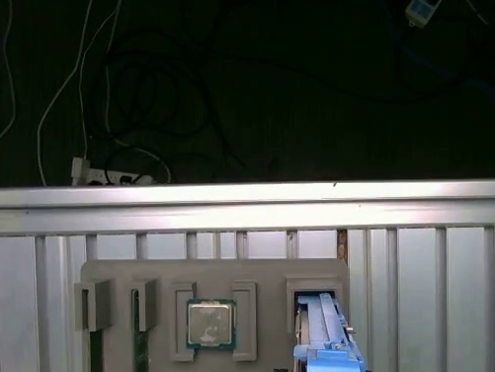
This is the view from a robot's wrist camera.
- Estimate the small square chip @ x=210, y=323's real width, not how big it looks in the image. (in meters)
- 0.036 m.
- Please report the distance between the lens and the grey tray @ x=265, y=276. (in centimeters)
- 30.5 cm.
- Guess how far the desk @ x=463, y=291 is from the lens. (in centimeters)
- 31.8 cm.
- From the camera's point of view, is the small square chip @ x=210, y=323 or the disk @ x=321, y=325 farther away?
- The small square chip.
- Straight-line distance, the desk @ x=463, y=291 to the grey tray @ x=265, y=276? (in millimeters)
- 162 mm.
